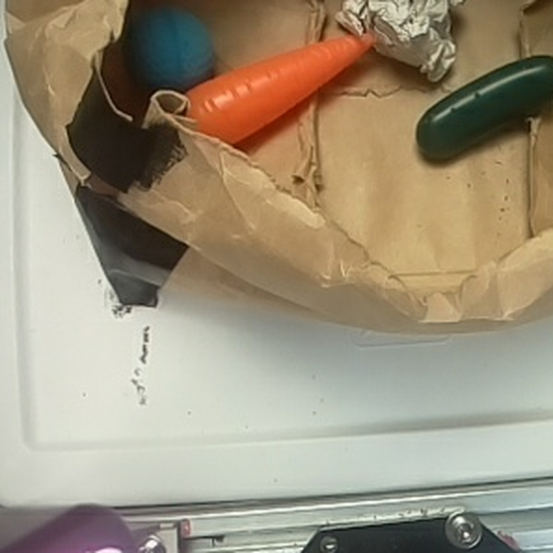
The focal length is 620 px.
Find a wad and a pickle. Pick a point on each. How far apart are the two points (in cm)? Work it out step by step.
Wad: at (406, 6), depth ≈ 26.3 cm
Pickle: at (492, 107), depth ≈ 26.9 cm
Gap across the image ≈ 5.7 cm
Depth gap = 26.9 − 26.3 = 0.6 cm
Straight-line distance = √(gap across the image² + depth gap²) = √(5.7² + 0.6²) = 5.7 cm
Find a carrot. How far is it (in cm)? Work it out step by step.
Pixel: (274, 88)
Edge pixels: (269, 58), (293, 109)
Apparent size = √((293 − 269)² + (109 − 58)²) = 56 px
Real size ≈ 2.5 cm
Distance from the camera = focal length × real size / apparent size = 620 × 2.5 / 56 = 27.7 cm
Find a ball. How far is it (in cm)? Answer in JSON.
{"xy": [170, 47], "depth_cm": 27.4}
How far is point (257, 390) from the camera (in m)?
0.297
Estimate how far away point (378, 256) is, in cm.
28.0
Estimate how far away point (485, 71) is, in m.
0.290
